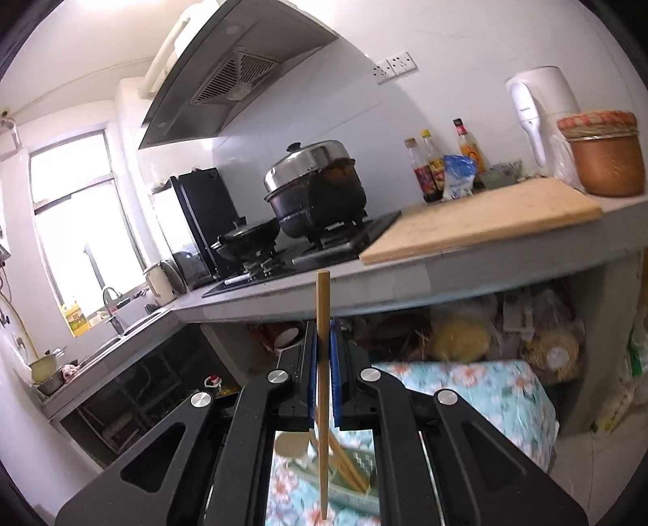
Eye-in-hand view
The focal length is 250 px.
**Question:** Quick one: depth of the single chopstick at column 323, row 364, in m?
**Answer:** 0.109 meters

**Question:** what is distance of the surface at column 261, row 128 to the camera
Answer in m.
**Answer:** 1.062 meters

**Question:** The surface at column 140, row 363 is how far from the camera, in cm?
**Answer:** 106.4 centimeters

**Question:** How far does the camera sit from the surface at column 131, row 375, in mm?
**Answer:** 1014 millimeters

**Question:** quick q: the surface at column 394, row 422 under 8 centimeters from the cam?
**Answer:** yes

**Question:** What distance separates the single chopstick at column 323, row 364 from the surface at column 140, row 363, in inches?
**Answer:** 58.7 inches

